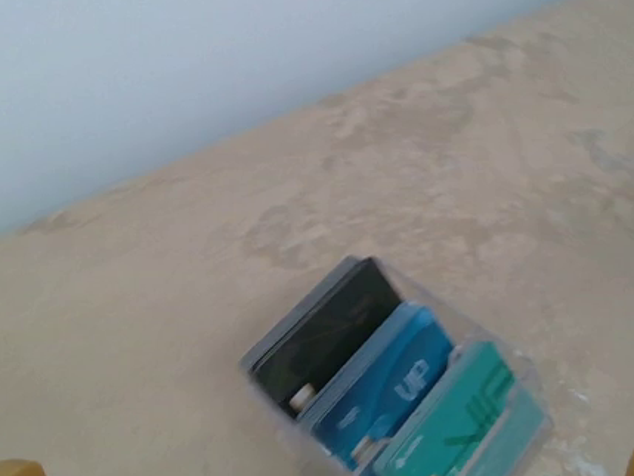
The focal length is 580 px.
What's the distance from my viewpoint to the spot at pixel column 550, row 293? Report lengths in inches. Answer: 14.3
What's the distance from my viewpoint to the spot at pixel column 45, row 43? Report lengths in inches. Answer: 19.2
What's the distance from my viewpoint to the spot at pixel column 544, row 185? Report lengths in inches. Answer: 17.1
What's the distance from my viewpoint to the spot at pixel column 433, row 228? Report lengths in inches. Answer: 16.5
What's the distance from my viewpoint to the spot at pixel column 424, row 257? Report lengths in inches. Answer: 15.8
